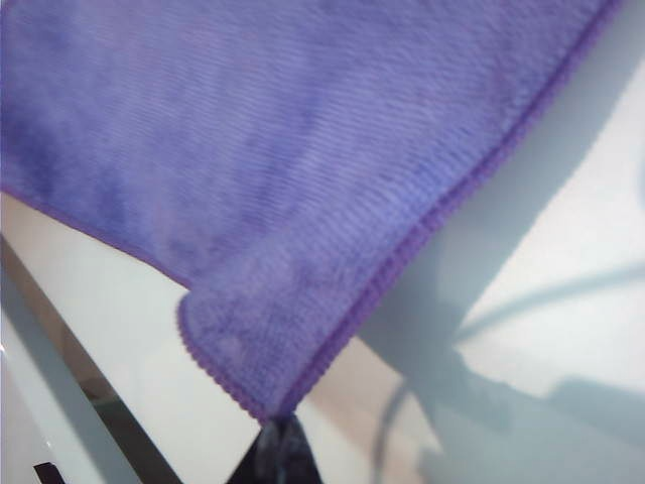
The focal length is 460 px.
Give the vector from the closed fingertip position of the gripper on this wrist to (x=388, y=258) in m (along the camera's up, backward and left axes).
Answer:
(0.032, -0.026, -0.025)

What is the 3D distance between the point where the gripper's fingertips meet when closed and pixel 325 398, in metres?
0.074

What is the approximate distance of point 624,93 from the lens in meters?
0.105

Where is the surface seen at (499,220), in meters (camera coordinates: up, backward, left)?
(0.005, -0.124, -0.046)

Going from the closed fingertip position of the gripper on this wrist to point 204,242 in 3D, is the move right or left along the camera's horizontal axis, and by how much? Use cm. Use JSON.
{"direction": "left", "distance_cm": 4.2}

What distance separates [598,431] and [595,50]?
91mm

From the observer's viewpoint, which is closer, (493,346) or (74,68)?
(493,346)

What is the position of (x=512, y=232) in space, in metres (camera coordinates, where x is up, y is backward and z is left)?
(0.002, -0.122, -0.049)

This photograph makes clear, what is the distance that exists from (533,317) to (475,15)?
8.1cm

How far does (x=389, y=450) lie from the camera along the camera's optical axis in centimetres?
15.0

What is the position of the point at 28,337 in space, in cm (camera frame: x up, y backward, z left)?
(-7.6, -36.3, 23.6)

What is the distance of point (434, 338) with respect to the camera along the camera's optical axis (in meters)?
0.137

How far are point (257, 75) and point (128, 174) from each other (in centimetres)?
9.2

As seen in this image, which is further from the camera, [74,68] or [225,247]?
[74,68]

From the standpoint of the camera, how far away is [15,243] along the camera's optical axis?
0.352 meters

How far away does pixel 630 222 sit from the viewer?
0.346 ft

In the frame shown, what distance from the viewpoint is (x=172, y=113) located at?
202 millimetres

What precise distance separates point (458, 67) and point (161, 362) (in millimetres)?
194

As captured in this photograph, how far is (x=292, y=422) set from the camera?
9.0cm

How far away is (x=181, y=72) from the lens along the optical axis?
7.78 inches

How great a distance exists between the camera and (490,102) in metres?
0.122

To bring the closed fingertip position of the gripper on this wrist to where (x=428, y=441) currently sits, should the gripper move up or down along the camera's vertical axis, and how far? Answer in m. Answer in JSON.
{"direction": "down", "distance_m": 0.024}

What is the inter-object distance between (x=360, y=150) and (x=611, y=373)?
0.090m

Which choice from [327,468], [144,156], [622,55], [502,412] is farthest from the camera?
[144,156]

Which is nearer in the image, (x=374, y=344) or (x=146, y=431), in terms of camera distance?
(x=374, y=344)

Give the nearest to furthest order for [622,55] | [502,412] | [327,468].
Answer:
[622,55] → [502,412] → [327,468]

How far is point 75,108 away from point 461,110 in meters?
0.214
